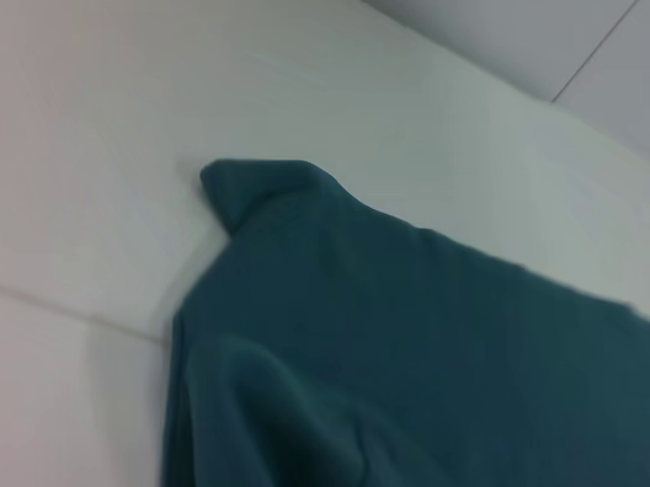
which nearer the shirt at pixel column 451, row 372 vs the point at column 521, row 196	The shirt at pixel column 451, row 372
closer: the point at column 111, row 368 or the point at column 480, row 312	The point at column 111, row 368
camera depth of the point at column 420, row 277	0.455 meters
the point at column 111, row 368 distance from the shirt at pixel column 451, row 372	0.189 meters
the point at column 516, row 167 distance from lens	0.676 meters
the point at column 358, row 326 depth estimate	0.389 meters
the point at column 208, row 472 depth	0.256 meters
